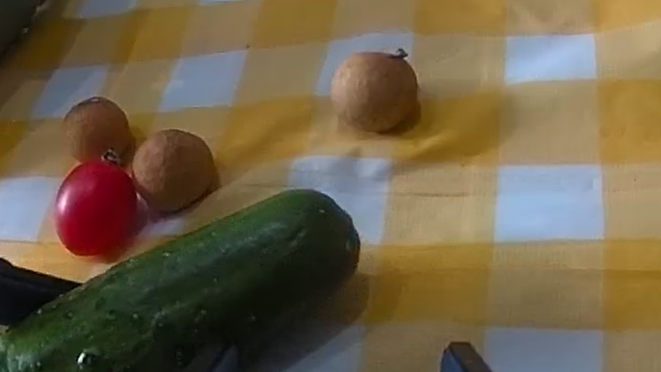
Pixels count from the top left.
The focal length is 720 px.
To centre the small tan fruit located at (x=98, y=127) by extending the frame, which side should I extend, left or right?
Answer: left
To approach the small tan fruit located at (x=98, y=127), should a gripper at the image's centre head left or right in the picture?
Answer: left
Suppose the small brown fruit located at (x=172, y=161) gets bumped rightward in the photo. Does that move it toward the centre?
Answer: yes
